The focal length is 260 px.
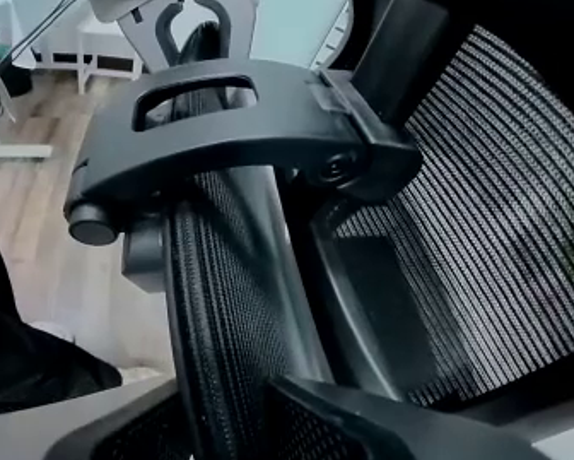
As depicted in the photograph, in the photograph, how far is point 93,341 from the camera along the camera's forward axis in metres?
0.621

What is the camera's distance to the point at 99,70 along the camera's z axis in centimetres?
126.0

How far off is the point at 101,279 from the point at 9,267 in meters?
0.352

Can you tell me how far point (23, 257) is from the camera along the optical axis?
606mm

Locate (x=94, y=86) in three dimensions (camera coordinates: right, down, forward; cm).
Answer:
(-112.1, -91.0, 118.8)

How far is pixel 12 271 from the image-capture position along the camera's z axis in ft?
1.860

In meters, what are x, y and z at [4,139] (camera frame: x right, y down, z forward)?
(-1.326, -0.477, 0.756)

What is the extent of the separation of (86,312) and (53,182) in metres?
0.591

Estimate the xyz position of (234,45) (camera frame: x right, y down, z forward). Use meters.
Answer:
(-0.035, -0.145, 0.176)

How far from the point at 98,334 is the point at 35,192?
65.4 cm

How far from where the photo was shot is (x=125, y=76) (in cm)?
134.2

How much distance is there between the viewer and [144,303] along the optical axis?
76.3cm

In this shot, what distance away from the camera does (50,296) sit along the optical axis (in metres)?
0.607

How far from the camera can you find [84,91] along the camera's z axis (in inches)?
44.58

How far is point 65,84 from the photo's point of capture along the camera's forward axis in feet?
3.600
